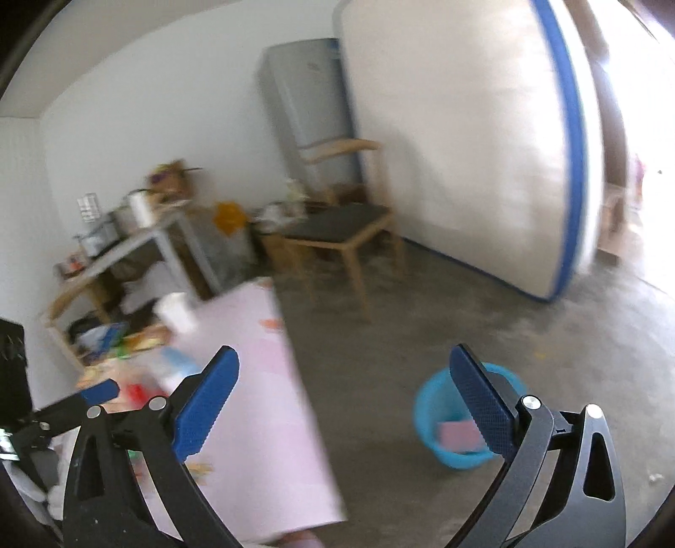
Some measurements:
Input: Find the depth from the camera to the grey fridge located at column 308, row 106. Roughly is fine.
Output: 1524 millimeters
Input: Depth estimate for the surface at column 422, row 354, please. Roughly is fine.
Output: 863 millimeters
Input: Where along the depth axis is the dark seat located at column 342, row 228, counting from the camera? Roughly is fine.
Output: 1024 millimeters
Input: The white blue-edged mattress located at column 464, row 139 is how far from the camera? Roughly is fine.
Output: 897 millimeters
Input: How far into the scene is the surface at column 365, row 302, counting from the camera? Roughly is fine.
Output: 1058 millimeters
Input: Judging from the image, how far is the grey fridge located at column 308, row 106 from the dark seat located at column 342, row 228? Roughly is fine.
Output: 1149 millimeters
